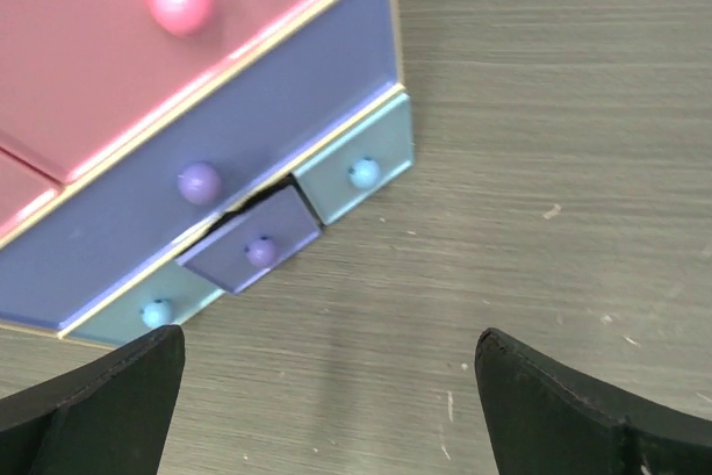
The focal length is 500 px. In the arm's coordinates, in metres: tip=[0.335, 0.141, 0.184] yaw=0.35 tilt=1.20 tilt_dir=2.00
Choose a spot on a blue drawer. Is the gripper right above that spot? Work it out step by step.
Blue drawer: pixel (360, 162)
Going straight down, the gripper lands at: (384, 391)
Offset right in the image ≈ -0.004 m
Offset up in the image ≈ 0.126 m
Image right, in the arm's axes = (cos(yaw), sin(yaw)) = (cos(0.35), sin(0.35)) = (0.939, 0.343)
Image up, in the arm's axes = (-sin(yaw), cos(yaw)) = (-0.343, 0.939)
Move = offset right * image right + offset up * image up = -0.004 * (0.939, 0.343) + 0.126 * (-0.343, 0.939) = (-0.047, 0.117) m
Goal = tip + move = (0.335, 0.141) + (-0.047, 0.117) = (0.288, 0.258) m
Distance to move = sqrt((-0.047)^2 + 0.117^2) = 0.126 m
Lined up (within 0.02 m)? 0.126 >= 0.02, so no
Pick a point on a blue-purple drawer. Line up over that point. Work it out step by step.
Blue-purple drawer: pixel (257, 123)
Going straight down, the gripper lands at: (384, 391)
Offset right in the image ≈ -0.039 m
Offset up in the image ≈ 0.105 m
Image right, in the arm's axes = (cos(yaw), sin(yaw)) = (cos(0.35), sin(0.35)) = (0.939, 0.343)
Image up, in the arm's axes = (-sin(yaw), cos(yaw)) = (-0.343, 0.939)
Move = offset right * image right + offset up * image up = -0.039 * (0.939, 0.343) + 0.105 * (-0.343, 0.939) = (-0.073, 0.085) m
Goal = tip + move = (0.335, 0.141) + (-0.073, 0.085) = (0.262, 0.226) m
Distance to move = sqrt((-0.073)^2 + 0.085^2) = 0.112 m
Already lined up (within 0.02 m)? 0.112 >= 0.02, so no
